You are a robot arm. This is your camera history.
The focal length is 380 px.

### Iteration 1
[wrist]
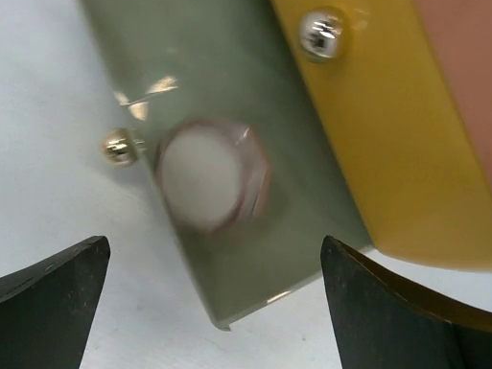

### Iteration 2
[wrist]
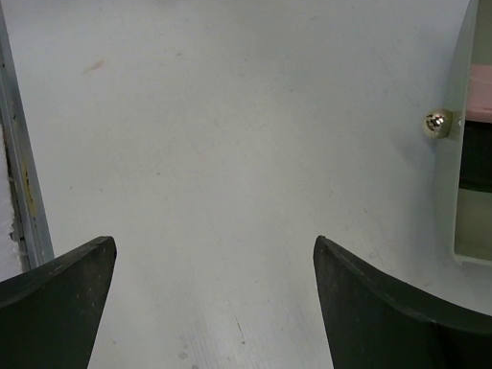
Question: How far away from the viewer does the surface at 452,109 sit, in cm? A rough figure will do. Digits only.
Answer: 29

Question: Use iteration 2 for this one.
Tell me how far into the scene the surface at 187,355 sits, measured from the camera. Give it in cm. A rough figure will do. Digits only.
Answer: 32

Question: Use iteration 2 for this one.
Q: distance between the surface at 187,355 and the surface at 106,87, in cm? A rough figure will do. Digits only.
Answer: 31

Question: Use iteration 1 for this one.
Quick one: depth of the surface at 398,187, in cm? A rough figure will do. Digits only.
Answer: 17

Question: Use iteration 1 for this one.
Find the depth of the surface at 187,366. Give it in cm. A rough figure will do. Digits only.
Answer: 26

